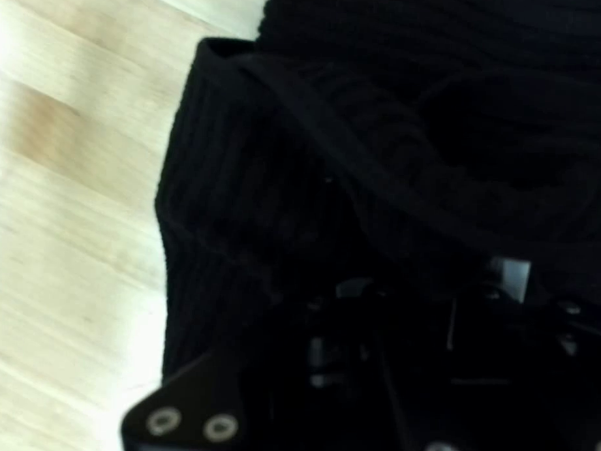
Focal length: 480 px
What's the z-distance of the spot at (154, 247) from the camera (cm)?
19.8

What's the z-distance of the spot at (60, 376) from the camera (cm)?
20.6

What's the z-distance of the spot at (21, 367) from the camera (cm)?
20.7

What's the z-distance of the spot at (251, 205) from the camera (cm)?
15.5

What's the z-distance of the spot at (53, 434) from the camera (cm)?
20.7

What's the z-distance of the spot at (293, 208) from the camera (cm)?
15.4

